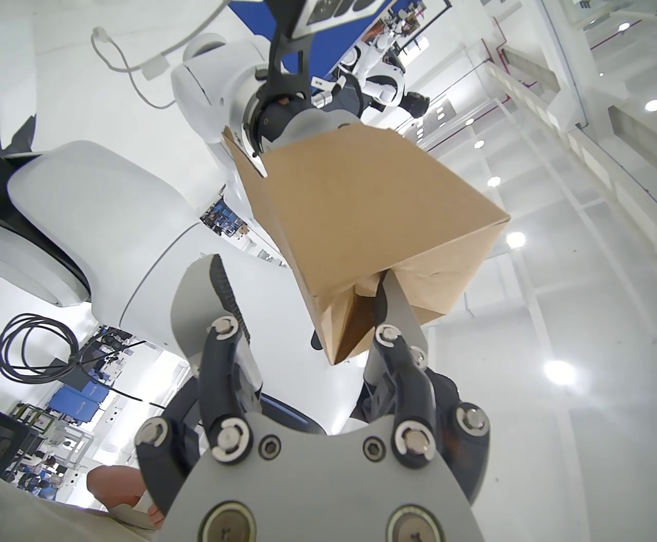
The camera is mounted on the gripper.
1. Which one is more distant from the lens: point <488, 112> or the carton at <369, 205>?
point <488, 112>
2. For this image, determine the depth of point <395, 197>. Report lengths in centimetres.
11.0 cm
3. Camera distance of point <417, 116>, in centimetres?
217.7 cm
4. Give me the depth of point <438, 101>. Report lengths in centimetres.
715.0 cm
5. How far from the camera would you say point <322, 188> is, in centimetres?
11.7 cm
